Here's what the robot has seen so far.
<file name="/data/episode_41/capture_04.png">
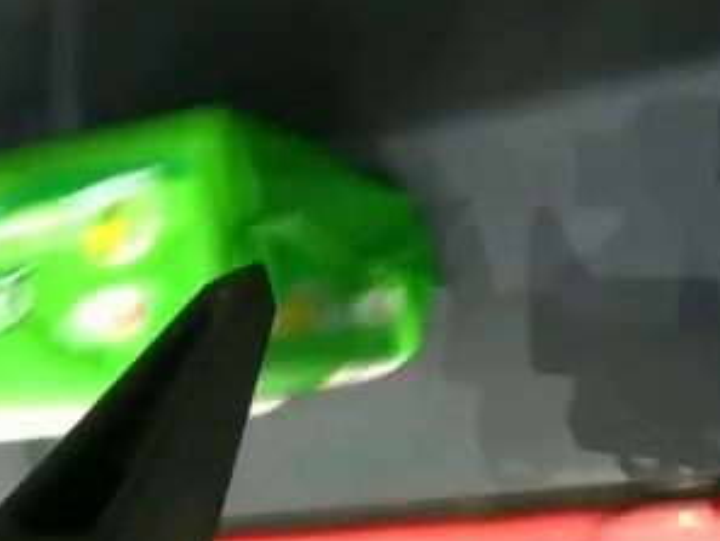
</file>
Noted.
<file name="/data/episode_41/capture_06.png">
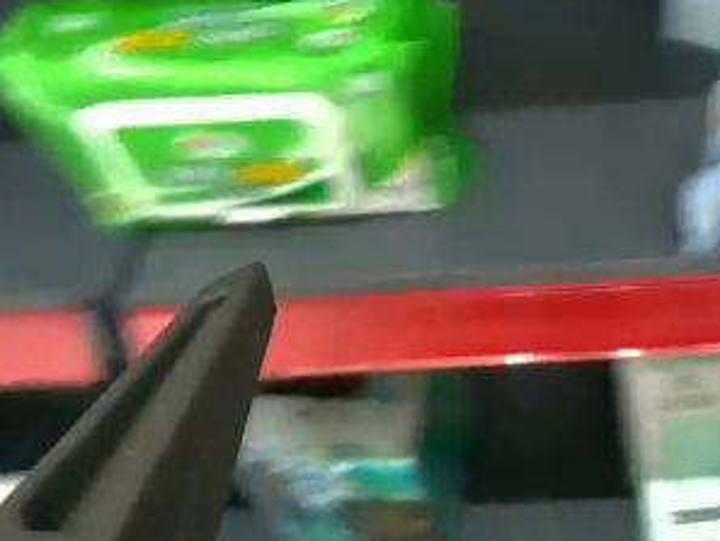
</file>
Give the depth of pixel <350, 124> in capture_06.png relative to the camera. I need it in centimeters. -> 36.4 cm
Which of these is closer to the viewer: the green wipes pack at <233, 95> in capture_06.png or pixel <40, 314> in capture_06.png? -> The green wipes pack at <233, 95> in capture_06.png
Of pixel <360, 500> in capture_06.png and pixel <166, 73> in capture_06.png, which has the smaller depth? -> Pixel <166, 73> in capture_06.png
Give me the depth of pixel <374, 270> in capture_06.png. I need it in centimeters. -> 39.0 cm
